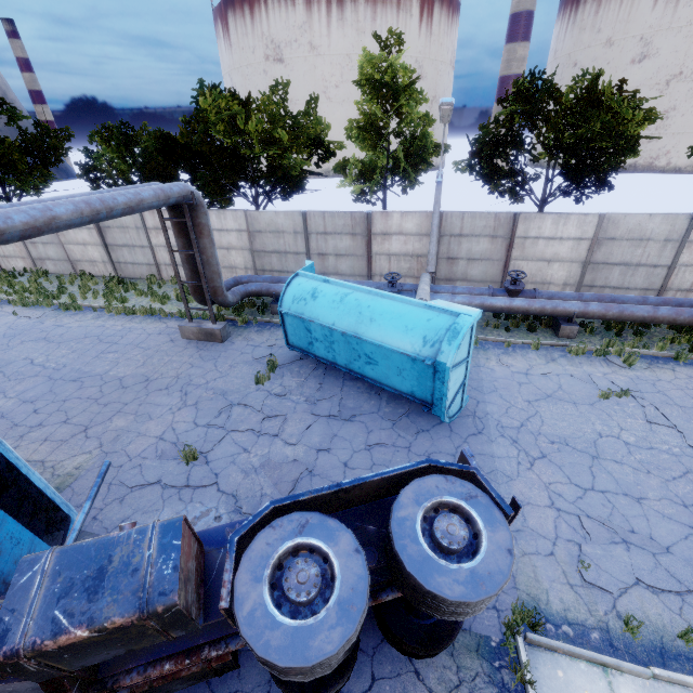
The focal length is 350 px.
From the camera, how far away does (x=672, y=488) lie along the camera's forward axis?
703 cm

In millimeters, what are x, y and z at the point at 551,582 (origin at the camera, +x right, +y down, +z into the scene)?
(3333, 3826, 5629)

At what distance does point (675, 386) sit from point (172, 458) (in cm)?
1363

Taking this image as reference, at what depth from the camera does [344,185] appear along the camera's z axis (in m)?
19.4

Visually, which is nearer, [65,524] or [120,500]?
[65,524]

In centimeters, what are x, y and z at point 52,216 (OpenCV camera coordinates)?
(-585, -260, 689)

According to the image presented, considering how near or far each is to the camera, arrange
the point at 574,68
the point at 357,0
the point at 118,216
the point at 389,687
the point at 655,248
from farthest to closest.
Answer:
the point at 574,68 > the point at 357,0 > the point at 655,248 > the point at 118,216 > the point at 389,687

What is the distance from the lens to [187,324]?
508 inches

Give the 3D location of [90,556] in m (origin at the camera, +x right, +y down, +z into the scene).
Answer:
(-2.33, 1.90, 3.15)

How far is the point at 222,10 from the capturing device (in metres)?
67.7

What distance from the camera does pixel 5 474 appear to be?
17.8 feet

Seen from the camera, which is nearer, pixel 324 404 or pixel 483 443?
pixel 483 443

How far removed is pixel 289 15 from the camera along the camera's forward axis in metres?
61.2

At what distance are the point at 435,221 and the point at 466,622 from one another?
1268 cm

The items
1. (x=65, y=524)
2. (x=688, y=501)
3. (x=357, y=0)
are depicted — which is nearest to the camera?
(x=65, y=524)

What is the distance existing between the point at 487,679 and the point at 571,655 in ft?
4.09

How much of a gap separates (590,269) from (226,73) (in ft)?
297

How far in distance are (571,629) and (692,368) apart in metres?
9.75

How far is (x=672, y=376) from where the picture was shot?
10.3 meters

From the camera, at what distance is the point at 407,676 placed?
4.69 m

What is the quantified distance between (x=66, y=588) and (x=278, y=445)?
5.47m

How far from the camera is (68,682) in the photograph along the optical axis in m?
3.31

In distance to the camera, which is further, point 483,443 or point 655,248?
point 655,248
